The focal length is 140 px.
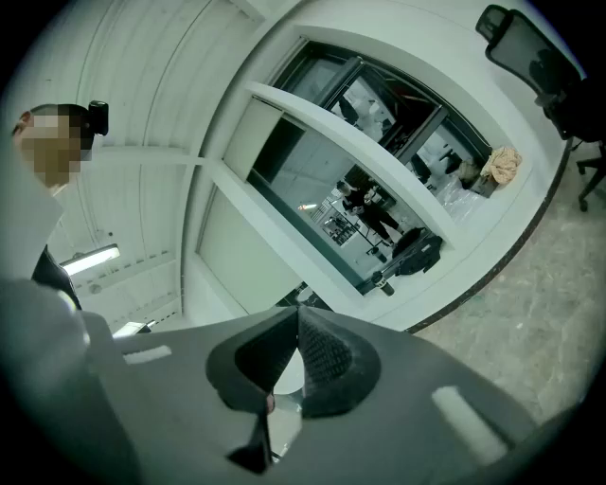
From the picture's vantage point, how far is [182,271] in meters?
2.353

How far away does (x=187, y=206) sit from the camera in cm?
161.6

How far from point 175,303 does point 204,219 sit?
3335 mm

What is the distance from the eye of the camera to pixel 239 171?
128.8 centimetres

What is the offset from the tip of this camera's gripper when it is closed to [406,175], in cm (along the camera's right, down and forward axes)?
(57.1, -38.9, 52.4)

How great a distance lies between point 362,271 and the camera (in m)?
1.411

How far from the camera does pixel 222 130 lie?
110.4 cm

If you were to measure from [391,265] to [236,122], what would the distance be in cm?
198.7

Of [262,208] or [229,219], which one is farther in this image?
[229,219]

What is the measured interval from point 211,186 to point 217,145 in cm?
50.2

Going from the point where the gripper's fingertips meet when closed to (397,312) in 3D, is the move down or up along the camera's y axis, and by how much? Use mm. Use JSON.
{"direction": "down", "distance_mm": 407}

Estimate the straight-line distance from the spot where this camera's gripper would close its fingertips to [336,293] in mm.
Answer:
1030

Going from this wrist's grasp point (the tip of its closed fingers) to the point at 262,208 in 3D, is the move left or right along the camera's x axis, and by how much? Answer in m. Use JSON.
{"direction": "left", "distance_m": 0.317}

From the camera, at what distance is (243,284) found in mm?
1773

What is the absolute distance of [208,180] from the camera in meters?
1.426

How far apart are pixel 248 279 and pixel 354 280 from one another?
4.111 feet

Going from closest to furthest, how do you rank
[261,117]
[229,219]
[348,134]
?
[348,134] < [261,117] < [229,219]

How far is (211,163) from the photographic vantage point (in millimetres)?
1275

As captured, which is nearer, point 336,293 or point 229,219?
point 336,293

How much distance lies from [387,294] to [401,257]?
0.384m

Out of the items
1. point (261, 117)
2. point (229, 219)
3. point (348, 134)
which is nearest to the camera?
point (348, 134)

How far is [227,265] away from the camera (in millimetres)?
1826

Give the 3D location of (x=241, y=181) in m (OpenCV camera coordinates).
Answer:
(-0.579, -0.550, 1.270)

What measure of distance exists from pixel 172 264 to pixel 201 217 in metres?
1.263

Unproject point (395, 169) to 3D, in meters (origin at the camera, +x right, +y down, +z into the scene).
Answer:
(0.507, -0.375, 0.649)

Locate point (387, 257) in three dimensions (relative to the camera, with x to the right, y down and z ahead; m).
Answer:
(0.903, 0.201, 1.361)

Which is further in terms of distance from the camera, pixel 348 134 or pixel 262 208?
pixel 262 208
